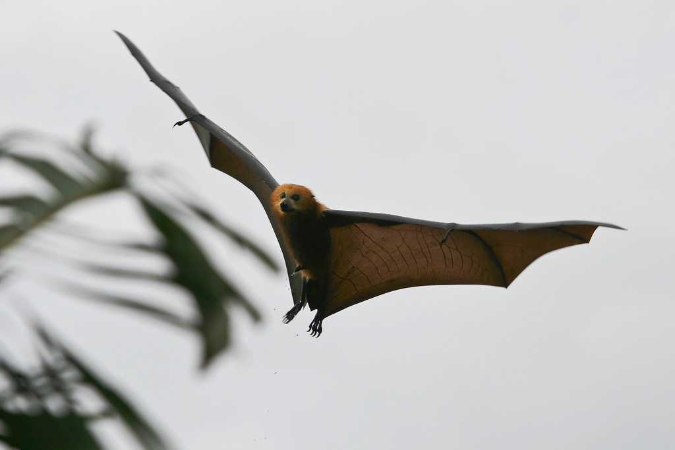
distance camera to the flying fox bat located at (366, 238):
6.2 feet
